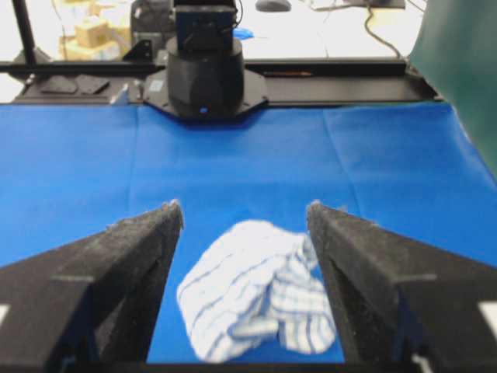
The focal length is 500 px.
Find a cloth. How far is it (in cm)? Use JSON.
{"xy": [251, 291], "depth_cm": 42.4}
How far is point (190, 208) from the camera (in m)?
0.617
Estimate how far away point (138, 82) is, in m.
0.886
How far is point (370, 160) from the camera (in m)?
0.729
